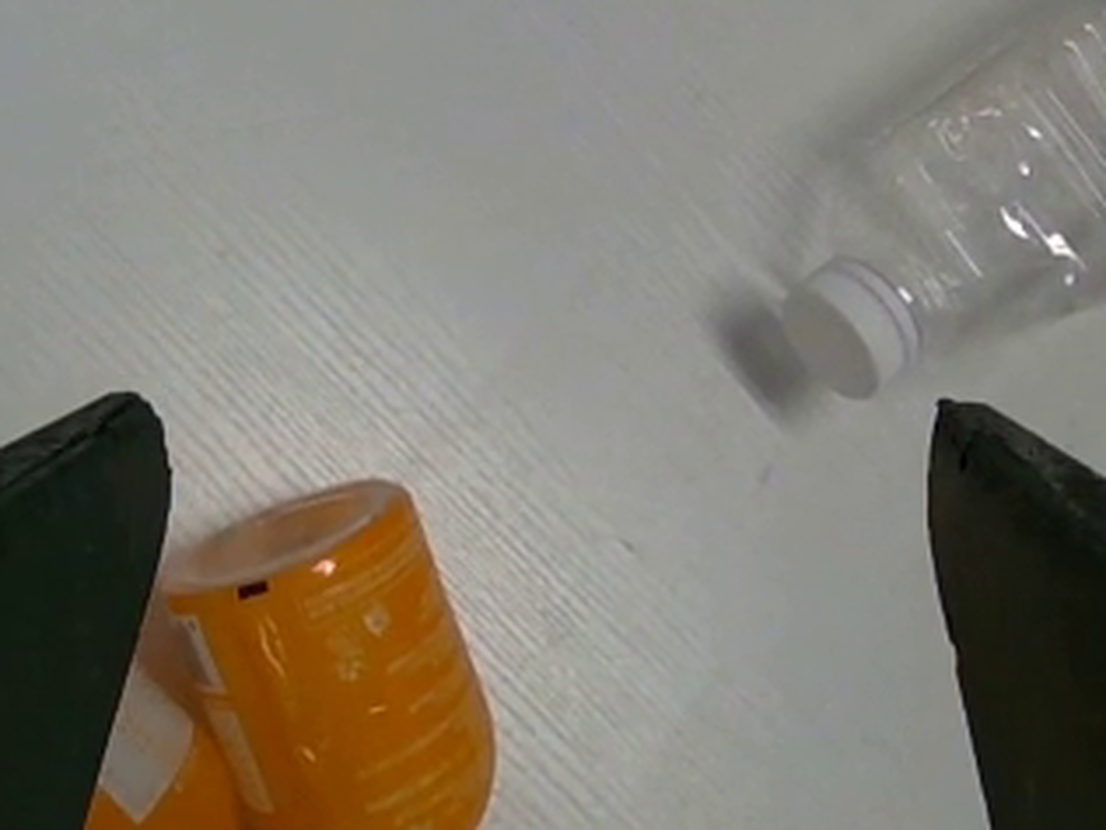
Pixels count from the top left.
1. Looking at the white cap, how wide is it? A rough figure will do. Don't use digits.
Four centimetres
2. between the orange bottle at 348,716 and the white cap which is further from camera
The white cap
3. Let me check the distance from the orange bottle at 348,716 to the white cap at 852,330. A rough figure will do. Don't use digits.
Eighteen centimetres
